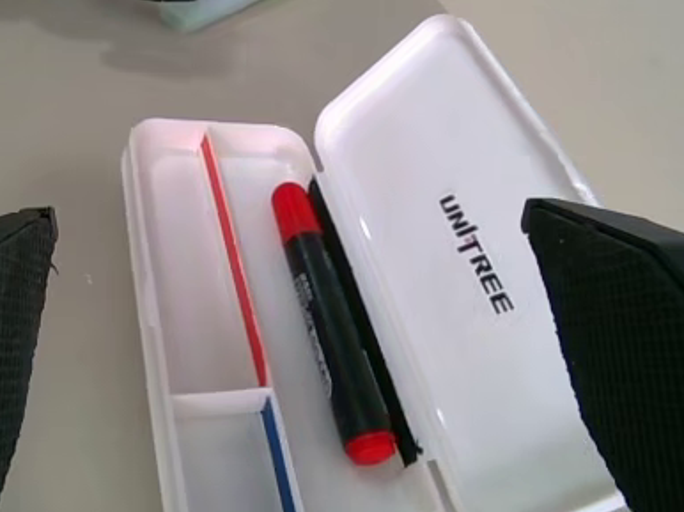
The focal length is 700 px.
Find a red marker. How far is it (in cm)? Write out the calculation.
Pixel: (346, 374)
Opposite edges: (309, 331), (351, 317)
Apparent span = √((351 - 309)² + (331 - 317)²) = 44 px
Real span ≈ 1.7 cm
Depth = focal length · real span / apparent span = 700 · 1.7 / 44 = 27.0 cm
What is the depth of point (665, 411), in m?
0.070
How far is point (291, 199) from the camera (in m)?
0.317
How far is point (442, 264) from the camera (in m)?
0.266
